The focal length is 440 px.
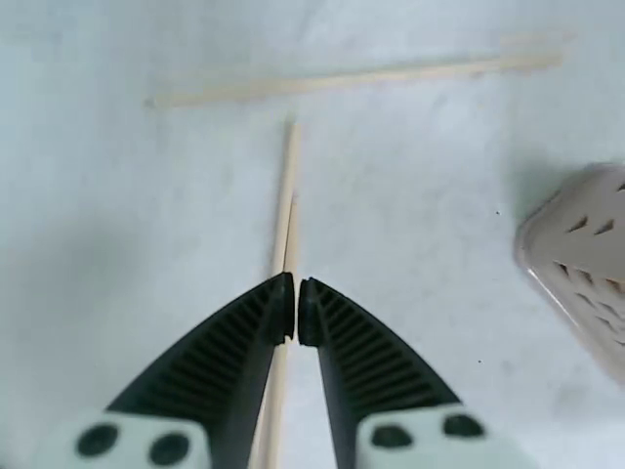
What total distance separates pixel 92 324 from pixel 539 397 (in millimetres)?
227

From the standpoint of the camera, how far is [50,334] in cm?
20.8

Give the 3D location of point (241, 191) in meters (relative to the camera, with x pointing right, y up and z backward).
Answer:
(-0.038, 0.020, -0.210)

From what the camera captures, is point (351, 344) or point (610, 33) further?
point (610, 33)

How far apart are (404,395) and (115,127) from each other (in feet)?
0.589

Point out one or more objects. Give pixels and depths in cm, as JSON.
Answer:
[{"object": "crosswise chopstick", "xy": [352, 79], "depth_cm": 21.1}, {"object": "basket", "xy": [586, 275], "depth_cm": 19.0}]

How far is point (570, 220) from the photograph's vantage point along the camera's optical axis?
8.30 inches

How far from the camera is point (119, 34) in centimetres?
20.0

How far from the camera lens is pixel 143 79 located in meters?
0.202

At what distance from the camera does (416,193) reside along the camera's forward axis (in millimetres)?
217

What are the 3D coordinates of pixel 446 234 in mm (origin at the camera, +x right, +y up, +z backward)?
(63, 0, -220)

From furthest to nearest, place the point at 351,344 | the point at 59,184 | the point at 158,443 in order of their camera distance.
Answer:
the point at 59,184 > the point at 351,344 > the point at 158,443

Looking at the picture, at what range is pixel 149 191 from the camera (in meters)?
0.206

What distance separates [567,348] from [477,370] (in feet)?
0.162

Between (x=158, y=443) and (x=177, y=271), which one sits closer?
(x=158, y=443)

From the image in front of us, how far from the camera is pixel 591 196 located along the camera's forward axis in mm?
210

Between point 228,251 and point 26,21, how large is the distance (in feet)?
0.448

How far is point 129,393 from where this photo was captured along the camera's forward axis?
3.36 inches
